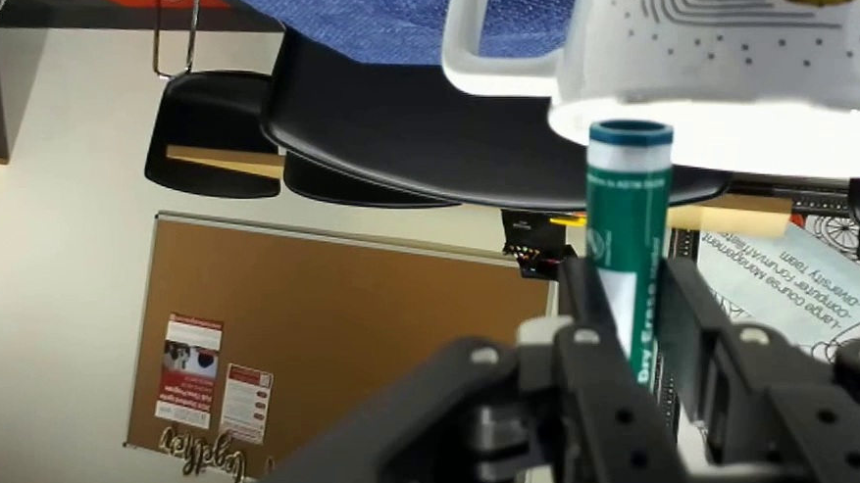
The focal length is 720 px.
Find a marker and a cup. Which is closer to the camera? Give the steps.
Marker: pixel (631, 143), depth ≈ 14.8 cm
Cup: pixel (775, 30), depth ≈ 12.7 cm
Compare the depths: 12.7 < 14.8
Closer: cup
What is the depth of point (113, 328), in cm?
298.0
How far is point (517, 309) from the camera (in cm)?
251.6
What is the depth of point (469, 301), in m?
2.567
